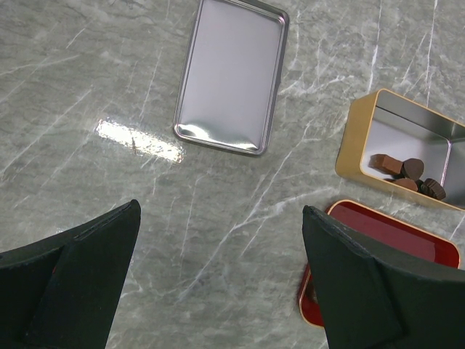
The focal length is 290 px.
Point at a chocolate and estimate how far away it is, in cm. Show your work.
Location: (383, 163)
Edge pixels: (371, 157), (400, 171)
Span in the image = sqrt((400 - 371)^2 + (171 - 157)^2) = 32 px
Actual span: about 4.4 cm
Distance from the camera = focal length * actual span / span in the image = 290 * 4.4 / 32 = 39.9 cm
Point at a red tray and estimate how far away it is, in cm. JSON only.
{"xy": [397, 234], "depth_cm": 41.5}
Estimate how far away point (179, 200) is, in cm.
33.8
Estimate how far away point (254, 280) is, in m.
0.36
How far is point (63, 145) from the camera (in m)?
0.31
